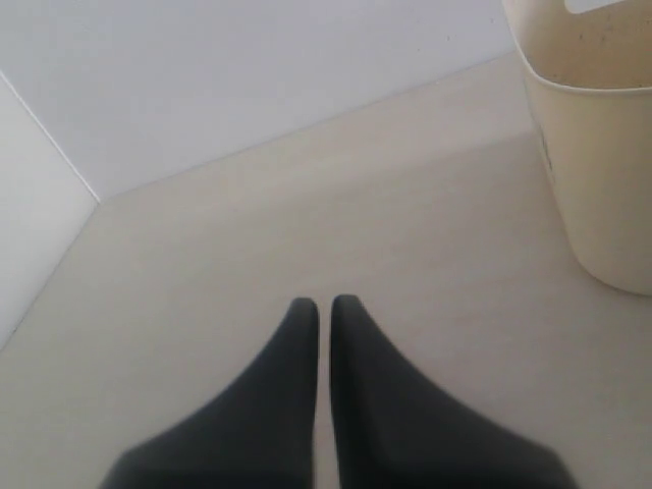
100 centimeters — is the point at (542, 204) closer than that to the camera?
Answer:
yes
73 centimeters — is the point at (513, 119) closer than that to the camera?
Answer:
yes
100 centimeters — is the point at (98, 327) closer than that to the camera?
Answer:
yes
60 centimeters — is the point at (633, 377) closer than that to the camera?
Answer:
yes
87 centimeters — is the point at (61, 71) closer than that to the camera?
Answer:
yes
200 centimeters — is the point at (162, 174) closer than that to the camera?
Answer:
yes
